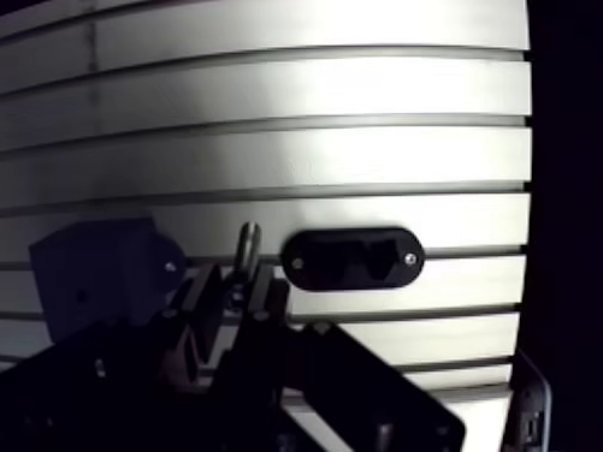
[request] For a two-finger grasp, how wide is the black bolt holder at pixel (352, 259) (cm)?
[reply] Around 4.4cm, I'd say.
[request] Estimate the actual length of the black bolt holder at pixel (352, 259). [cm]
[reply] Roughly 10.4cm at its longest.
